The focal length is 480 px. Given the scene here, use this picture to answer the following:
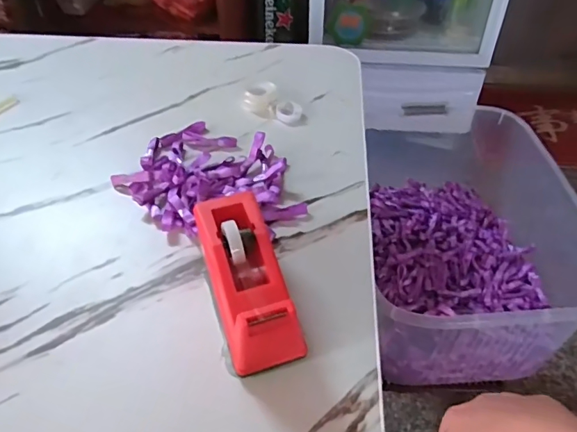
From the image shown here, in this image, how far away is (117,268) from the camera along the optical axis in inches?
18.66

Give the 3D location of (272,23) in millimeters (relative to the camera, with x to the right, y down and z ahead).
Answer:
(-62, -734, 1807)

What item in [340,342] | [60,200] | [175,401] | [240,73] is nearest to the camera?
[175,401]

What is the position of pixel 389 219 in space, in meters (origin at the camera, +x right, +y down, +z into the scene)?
(0.199, 0.008, 0.932)

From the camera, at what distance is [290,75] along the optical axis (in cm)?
76.6

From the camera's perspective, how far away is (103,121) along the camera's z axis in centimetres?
65.4

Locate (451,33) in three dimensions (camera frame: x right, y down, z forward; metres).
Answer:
(0.558, -0.624, 1.625)

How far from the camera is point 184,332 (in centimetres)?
42.1

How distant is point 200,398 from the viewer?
37.7 cm

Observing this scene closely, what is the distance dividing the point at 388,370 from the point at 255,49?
0.581 m

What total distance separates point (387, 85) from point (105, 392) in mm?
1535

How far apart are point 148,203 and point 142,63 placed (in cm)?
34.9

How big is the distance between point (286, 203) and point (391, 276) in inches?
13.78

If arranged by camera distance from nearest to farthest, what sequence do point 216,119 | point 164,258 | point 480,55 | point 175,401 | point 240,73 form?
point 175,401, point 164,258, point 216,119, point 240,73, point 480,55

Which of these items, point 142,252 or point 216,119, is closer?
point 142,252

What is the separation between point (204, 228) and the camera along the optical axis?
0.421 meters

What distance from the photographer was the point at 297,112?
66.2 cm

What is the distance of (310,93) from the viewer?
28.24 inches

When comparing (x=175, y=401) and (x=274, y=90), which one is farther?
(x=274, y=90)

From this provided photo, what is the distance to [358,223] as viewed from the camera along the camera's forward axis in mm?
518

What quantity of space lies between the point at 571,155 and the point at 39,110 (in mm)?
2024

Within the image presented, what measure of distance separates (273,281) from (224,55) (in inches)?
20.86

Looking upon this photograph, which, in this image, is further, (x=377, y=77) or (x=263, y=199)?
(x=377, y=77)
